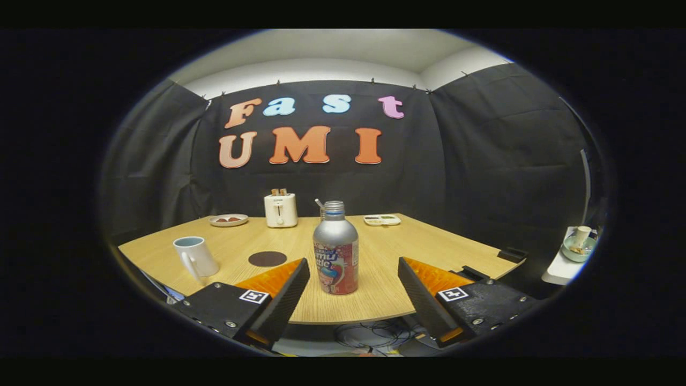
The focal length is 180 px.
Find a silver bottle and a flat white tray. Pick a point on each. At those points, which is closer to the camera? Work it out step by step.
Silver bottle: at (336, 250), depth ≈ 23.6 cm
Flat white tray: at (381, 220), depth ≈ 78.8 cm
Compare the depths: 23.6 < 78.8
Closer to the camera: silver bottle
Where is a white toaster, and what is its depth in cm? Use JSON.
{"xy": [280, 210], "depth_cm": 69.3}
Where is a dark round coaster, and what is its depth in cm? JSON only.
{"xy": [268, 259], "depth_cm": 39.5}
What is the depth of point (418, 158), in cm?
100.2
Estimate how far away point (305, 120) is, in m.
0.917
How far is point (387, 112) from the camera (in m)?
0.985
